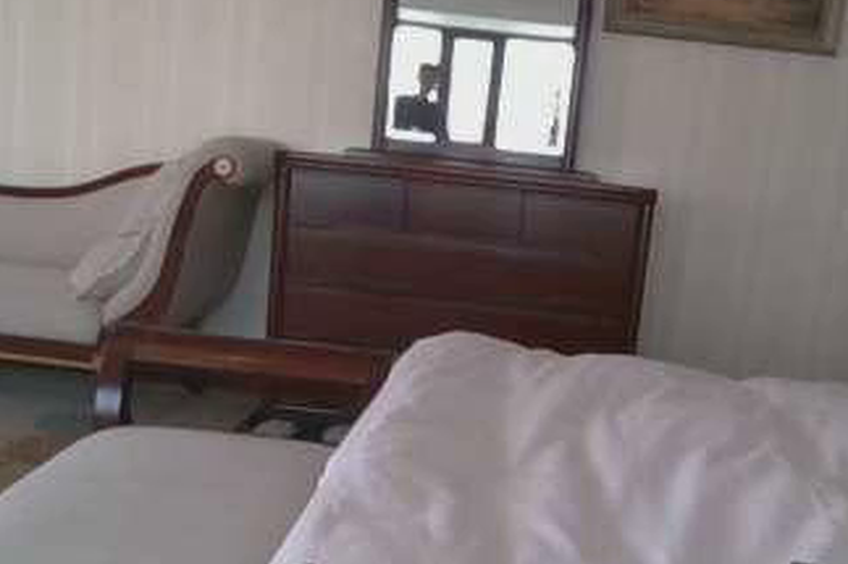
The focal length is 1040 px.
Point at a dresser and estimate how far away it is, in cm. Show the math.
Position in the image: (400, 250)
Opposite edges: (273, 241), (644, 275)
Size in pixels = sqrt((644 - 273)^2 + (275 - 241)^2) = 373 px
Physical size ≈ 114.5 cm
Distance from the camera = focal length * physical size / size in pixels = 1040 * 114.5 / 373 = 319.2 cm
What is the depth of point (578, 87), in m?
3.535
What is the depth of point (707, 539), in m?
0.904
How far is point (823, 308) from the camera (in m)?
3.724
